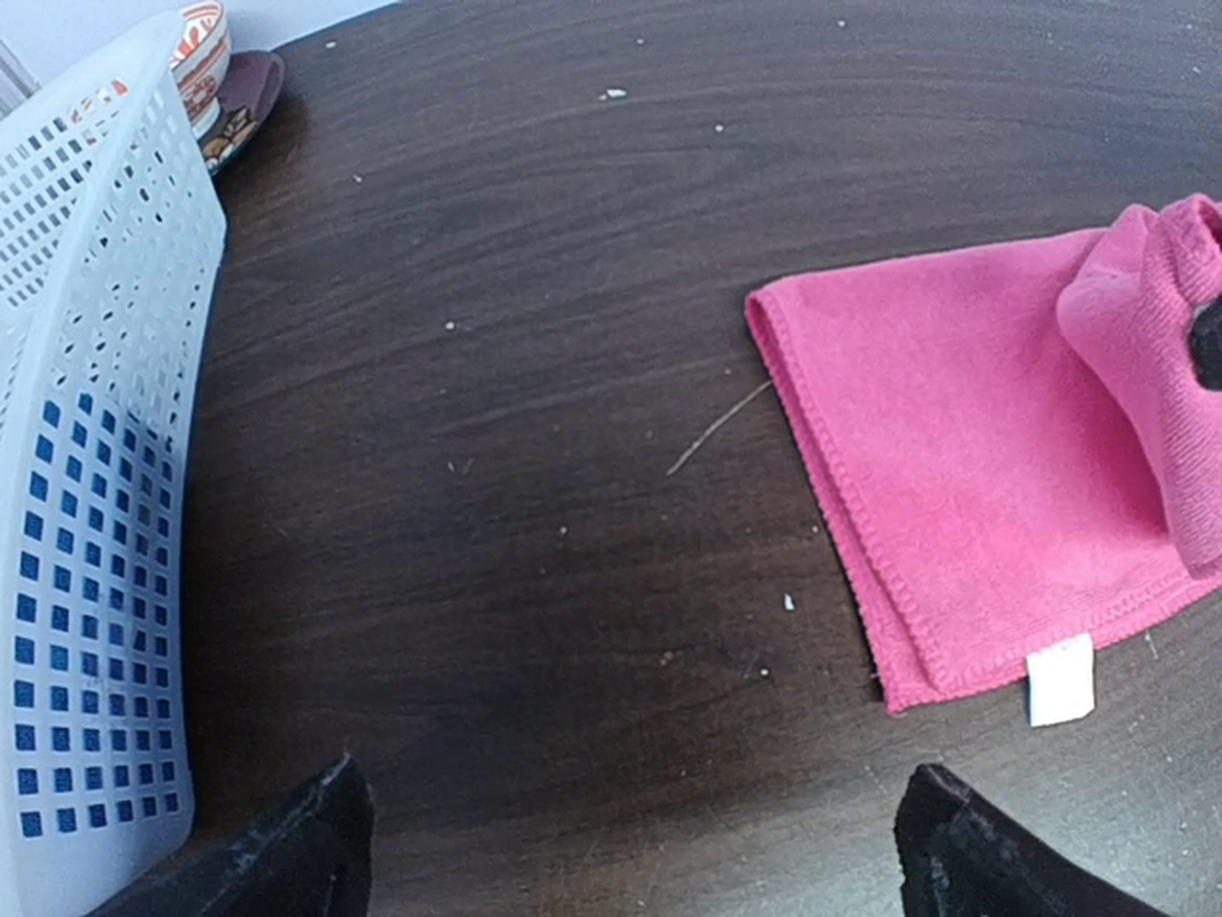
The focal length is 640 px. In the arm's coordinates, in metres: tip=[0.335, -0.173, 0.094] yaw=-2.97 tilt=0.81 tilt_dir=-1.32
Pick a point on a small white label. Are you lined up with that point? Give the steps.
Small white label: at (1058, 669)
Where the gripper would land if it went straight down: (658, 774)
Gap right in the picture ≈ 0.126 m
Gap up in the picture ≈ 0.022 m
Picture right, in the arm's axes = (cos(yaw), sin(yaw)) = (cos(-2.97), sin(-2.97)) = (-0.985, -0.171)
Picture up, in the arm's axes = (-sin(yaw), cos(yaw)) = (0.171, -0.985)
Move = gap right × picture right + gap up × picture up = 0.126 × (-0.985, -0.171) + 0.022 × (0.171, -0.985) = (-0.120, -0.043) m
Goal = tip + move = (0.335, -0.173) + (-0.120, -0.043) = (0.215, -0.216) m
Length of the move = √((-0.120)² + (-0.043)²) = 0.127 m
Lined up (within 0.02 m)? 0.127 ≥ 0.02, so no
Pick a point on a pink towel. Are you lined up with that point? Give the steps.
Pink towel: at (1007, 425)
Where the gripper would land if it went straight down: (658, 774)
Gap right in the picture ≈ 0.118 m
Gap up in the picture ≈ 0.102 m
Picture right, in the arm's axes = (cos(yaw), sin(yaw)) = (cos(-2.97), sin(-2.97)) = (-0.985, -0.171)
Picture up, in the arm's axes = (-sin(yaw), cos(yaw)) = (0.171, -0.985)
Move = gap right × picture right + gap up × picture up = 0.118 × (-0.985, -0.171) + 0.102 × (0.171, -0.985) = (-0.099, -0.121) m
Goal = tip + move = (0.335, -0.173) + (-0.099, -0.121) = (0.236, -0.294) m
Length of the move = √((-0.099)² + (-0.121)²) = 0.156 m
Lined up (within 0.02 m)? 0.156 ≥ 0.02, so no
